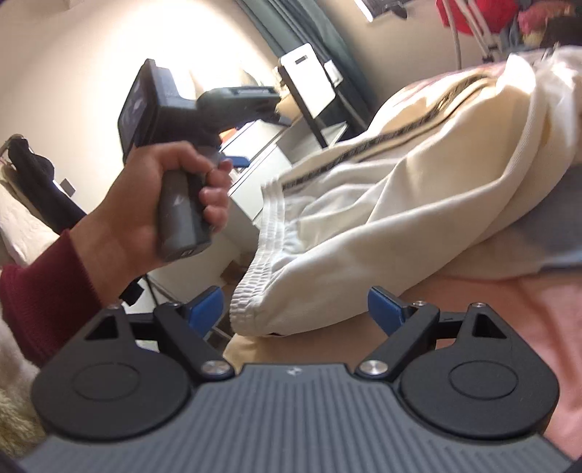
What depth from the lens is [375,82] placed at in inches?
67.06

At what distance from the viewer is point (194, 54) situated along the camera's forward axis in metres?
1.36

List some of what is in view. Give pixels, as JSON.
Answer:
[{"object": "dark red sleeve", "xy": [44, 287]}]

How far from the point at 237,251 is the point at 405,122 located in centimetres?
127.9

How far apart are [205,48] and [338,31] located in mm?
915

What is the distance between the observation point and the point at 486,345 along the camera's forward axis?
0.185 feet

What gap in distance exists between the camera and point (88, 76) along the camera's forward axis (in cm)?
97.6

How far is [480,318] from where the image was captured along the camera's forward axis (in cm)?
7.5

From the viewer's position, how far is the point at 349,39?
1535 mm

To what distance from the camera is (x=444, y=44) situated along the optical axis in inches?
47.15

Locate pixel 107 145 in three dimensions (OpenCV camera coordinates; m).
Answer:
(-0.964, -0.417, 1.092)

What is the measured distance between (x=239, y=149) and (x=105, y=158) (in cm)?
71.0

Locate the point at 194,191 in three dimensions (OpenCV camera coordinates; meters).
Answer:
(-0.091, -0.032, 0.230)

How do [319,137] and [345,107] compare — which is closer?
[319,137]

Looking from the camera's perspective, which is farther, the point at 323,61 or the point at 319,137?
the point at 323,61

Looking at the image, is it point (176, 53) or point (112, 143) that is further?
point (176, 53)

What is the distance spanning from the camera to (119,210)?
19.2cm

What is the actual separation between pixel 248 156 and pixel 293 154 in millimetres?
527
